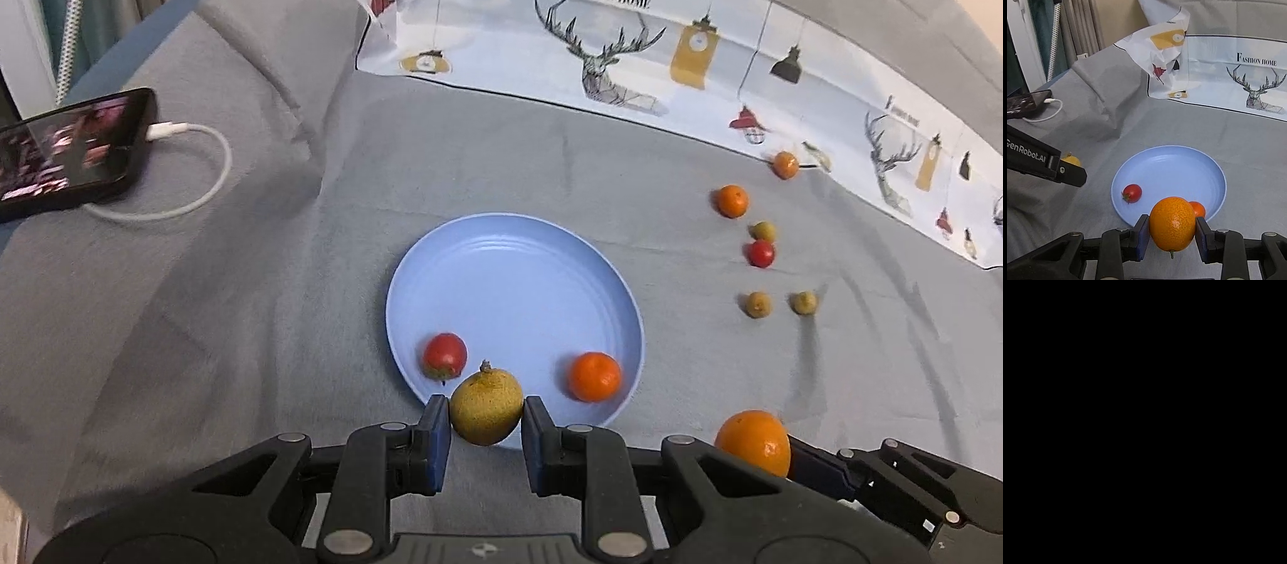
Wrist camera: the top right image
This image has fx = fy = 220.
[request] What's the grasp width for the orange kumquat located at <1172, 228> in centimetres? Tell me briefly.
[reply] Something like 3.1 centimeters.
[request] depth of the orange kumquat located at <1172, 228>
(Unit: centimetres) Tell me briefly.
[reply] About 12.5 centimeters from the camera.
